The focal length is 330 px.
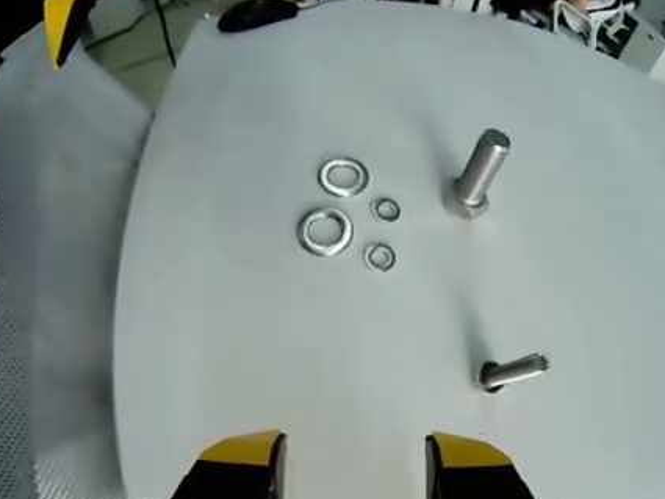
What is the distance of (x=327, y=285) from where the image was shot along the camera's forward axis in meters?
0.196

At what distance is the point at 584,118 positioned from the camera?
0.988ft

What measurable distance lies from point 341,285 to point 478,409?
0.357 ft

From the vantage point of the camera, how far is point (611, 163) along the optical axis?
10.47 inches

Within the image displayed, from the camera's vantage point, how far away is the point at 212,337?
18.1cm

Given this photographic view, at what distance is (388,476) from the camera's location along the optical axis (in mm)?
143

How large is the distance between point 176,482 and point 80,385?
9.3 cm

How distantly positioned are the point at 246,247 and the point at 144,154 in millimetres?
152

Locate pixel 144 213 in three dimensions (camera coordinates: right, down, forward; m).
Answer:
(-0.144, -0.032, 0.226)

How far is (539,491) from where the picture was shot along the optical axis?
13.1cm

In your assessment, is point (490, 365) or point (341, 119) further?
point (341, 119)

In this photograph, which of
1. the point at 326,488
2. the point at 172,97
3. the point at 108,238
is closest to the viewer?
the point at 326,488

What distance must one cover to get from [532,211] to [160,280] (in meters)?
0.275

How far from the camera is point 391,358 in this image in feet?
0.573

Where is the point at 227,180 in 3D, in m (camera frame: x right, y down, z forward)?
(-0.078, -0.053, 0.237)

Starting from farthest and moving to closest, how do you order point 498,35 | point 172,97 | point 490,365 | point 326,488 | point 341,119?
point 498,35
point 172,97
point 341,119
point 490,365
point 326,488

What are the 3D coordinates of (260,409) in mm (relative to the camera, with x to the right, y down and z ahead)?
(-40, 85, 162)

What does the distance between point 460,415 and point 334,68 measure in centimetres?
32.7

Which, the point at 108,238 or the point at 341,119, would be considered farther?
the point at 341,119

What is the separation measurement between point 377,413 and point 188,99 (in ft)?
1.071

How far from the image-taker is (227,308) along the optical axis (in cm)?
19.0

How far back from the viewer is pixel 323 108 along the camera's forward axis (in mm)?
275
